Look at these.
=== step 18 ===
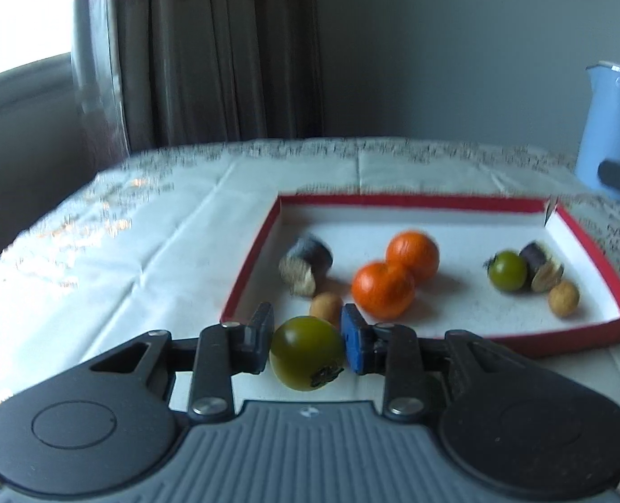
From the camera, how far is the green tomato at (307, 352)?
12.3 cm
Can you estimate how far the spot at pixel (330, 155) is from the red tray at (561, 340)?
45.3 cm
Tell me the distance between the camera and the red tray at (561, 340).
17.0 cm
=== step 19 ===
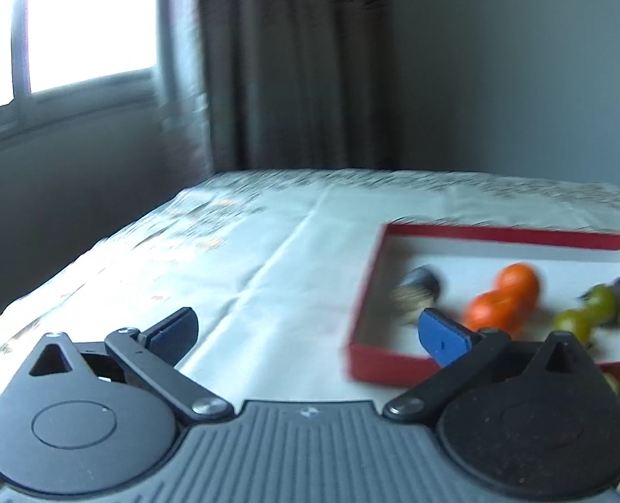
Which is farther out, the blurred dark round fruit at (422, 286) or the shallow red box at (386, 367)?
the blurred dark round fruit
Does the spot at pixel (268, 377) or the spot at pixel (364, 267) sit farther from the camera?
the spot at pixel (364, 267)
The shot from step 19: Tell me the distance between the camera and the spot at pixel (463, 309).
25.7 cm
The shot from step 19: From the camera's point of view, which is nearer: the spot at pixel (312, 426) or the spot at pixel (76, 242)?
the spot at pixel (312, 426)
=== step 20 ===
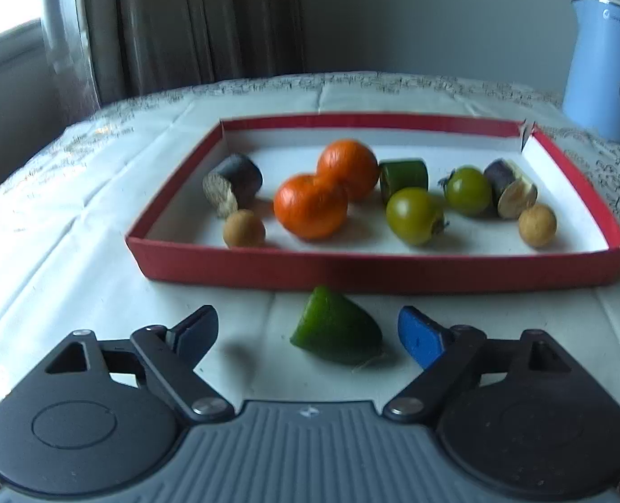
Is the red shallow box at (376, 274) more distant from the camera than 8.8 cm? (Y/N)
Y
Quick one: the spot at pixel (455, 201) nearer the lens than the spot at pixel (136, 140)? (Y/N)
Y
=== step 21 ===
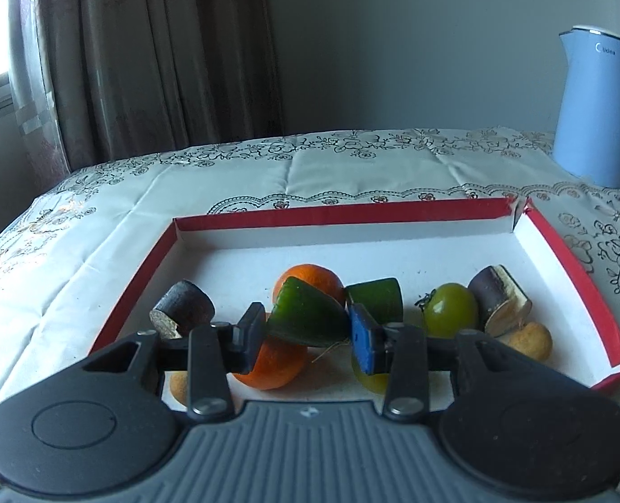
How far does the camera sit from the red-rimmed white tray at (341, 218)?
27.6 cm
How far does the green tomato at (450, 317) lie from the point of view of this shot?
18.1 cm
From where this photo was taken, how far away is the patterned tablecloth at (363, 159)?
44.2 cm
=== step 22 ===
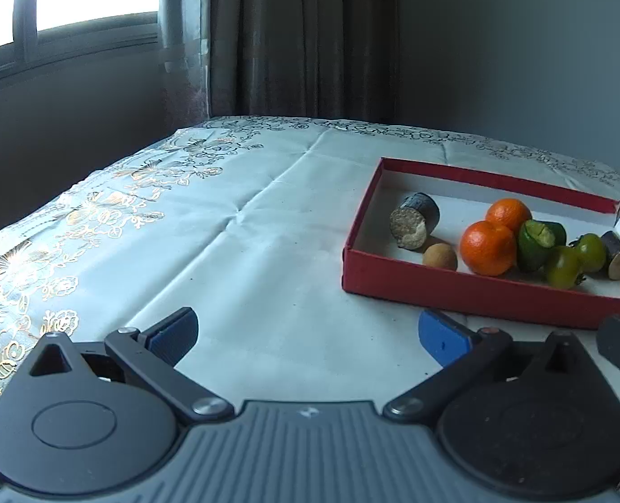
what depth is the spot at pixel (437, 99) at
113.0 cm
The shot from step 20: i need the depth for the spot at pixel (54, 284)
19.4 cm
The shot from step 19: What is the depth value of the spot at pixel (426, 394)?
6.6 cm
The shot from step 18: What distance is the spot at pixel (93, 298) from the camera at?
26.3 cm
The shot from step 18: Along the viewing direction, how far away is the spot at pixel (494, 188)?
41.8 cm
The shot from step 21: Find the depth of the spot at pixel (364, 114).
110.3 cm
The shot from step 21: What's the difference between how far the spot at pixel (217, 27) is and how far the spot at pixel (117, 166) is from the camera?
34.0 cm
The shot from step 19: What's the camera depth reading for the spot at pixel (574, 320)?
18.2 cm
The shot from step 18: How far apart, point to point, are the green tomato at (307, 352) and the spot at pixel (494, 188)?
41.4 cm
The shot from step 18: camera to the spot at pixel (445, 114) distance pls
105.5 cm
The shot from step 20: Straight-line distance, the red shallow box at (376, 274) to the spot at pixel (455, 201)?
9.6 cm
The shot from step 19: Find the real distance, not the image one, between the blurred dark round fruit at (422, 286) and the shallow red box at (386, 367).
7.7 cm
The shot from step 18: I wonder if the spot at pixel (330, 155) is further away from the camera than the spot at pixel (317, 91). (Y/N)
N
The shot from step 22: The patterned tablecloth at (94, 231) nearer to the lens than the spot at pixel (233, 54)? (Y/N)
Y
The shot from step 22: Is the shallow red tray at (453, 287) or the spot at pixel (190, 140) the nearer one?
the shallow red tray at (453, 287)
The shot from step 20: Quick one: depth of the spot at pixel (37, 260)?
21.4 cm
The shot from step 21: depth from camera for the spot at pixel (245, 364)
9.9 cm
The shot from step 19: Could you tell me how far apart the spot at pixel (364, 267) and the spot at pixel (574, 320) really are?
20.9 cm
